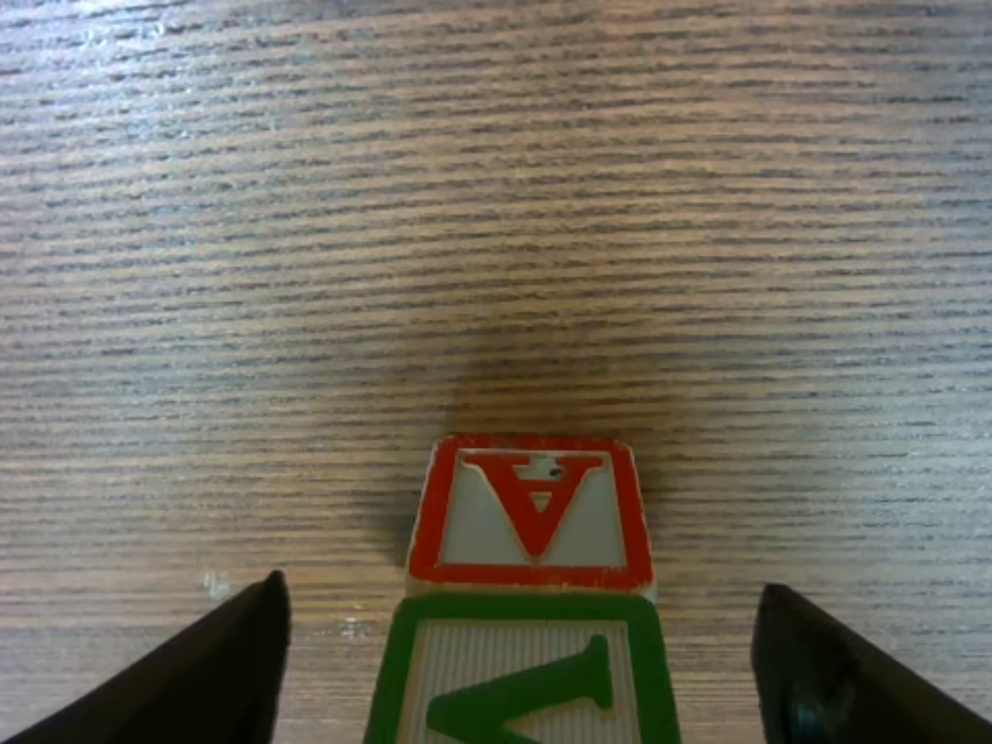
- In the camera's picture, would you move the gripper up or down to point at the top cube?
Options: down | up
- up
